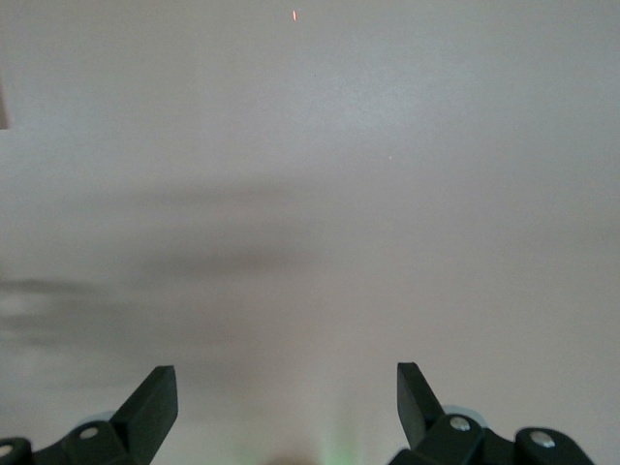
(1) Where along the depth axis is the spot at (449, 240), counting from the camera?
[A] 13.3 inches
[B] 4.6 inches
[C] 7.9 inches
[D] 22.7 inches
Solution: D
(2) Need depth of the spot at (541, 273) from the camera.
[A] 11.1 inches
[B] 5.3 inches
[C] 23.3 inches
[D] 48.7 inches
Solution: C
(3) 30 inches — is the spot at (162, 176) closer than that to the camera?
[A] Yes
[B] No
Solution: A
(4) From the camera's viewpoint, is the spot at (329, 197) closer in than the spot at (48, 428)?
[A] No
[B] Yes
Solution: B
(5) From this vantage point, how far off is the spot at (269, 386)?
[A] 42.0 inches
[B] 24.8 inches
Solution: B
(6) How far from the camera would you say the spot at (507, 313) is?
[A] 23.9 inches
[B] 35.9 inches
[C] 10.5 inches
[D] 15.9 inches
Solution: A
